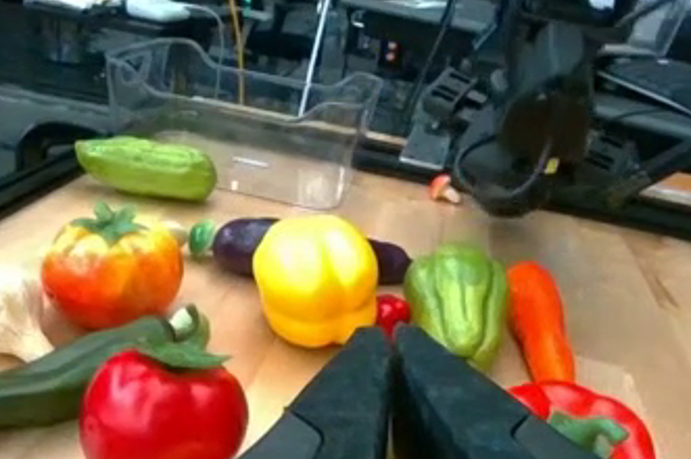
Could you tell me whether the yellow pepper near 314,259 would fit into a gap 13 cm wide? Answer: Yes.
Width of the tomato near 115,257 please. A rough figure will do. Answer: 8 cm
Which lies at the greater depth: the yellow pepper near 314,259 or the red pepper near 593,418? Answer: I think the yellow pepper.
If you stretched a string from the red pepper near 593,418 straight to the yellow pepper near 314,259, how long would it be? A rough figure will do. Answer: That's roughly 19 cm.
